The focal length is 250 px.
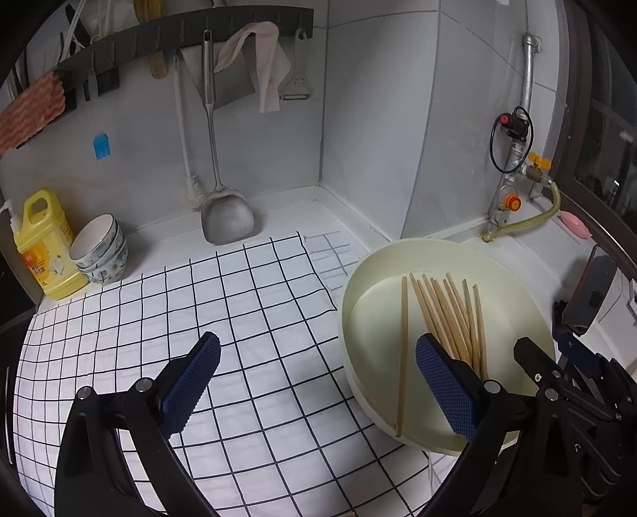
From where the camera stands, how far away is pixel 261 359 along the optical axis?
271 millimetres

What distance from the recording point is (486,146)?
32.2 centimetres

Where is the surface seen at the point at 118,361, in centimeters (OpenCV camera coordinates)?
(-28.0, 13.4, 23.7)

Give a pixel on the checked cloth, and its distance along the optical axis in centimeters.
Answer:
[238,286], 35.1 centimeters

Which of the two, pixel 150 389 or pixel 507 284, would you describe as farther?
pixel 507 284

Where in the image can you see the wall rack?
(179, 31)

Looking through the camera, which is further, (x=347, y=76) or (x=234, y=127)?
(x=234, y=127)

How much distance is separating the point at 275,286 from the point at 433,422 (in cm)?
27.8

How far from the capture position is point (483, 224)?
0.47 meters

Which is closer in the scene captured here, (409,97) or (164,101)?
(409,97)

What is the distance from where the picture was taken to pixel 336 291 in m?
0.35

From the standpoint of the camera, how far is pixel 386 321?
0.29m

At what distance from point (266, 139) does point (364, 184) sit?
212 millimetres

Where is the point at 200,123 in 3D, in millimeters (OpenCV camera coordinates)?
(-208, -251, 342)

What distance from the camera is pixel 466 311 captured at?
301mm

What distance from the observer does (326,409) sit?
229 millimetres

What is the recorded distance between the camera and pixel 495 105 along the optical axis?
0.872 ft

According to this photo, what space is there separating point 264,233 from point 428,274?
0.30 meters

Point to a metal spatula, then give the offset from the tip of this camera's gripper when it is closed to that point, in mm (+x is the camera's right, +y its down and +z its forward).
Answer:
(226, 214), offset (-156, -122, 259)

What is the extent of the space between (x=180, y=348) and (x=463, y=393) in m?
0.31

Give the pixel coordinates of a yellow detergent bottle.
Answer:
[45,247]
